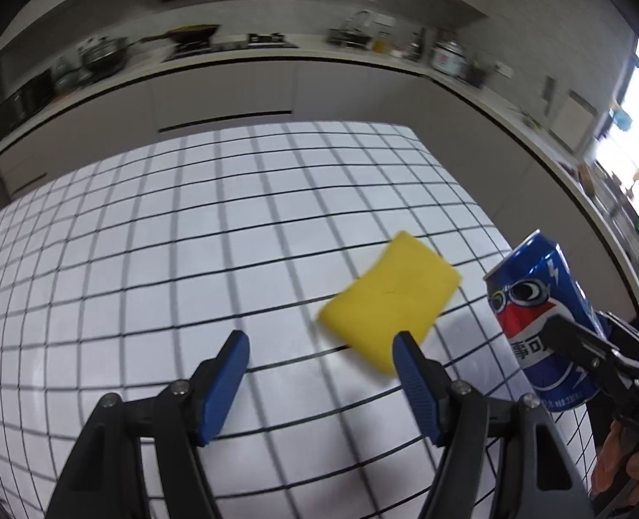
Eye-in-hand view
So how far is the point at (250, 90) from the point at (227, 132)? Measure in cm. Tell me briefly.
Answer:
About 114.0 centimetres, straight-line.
How far off is the point at (258, 371) from whoever took this picture? Measure in cm. Tell me briefly.
Answer:
Roughly 15.8 centimetres.
Need the farther of the point at (236, 459) and the point at (227, 132) from the camera. Tell me briefly.
Answer:
The more distant is the point at (227, 132).
Next, the distance between the point at (207, 319) and the point at (176, 353). Measure in cm. Tell me briefly.
Answer:
~3.5 centimetres
What's the camera's distance to the point at (176, 353)? Measure in cm. Tell me briefly.
Answer:
15.4 centimetres from the camera.
Give me the range from the camera to the point at (250, 90). Measure in cm. Tell me briefly.
Answer:
I'd estimate 116.0 centimetres.
Which of the point at (395, 77) and the point at (207, 319) is at the front, depth-wise? Tell me briefly.
Answer:
It looks like the point at (207, 319) is nearer.
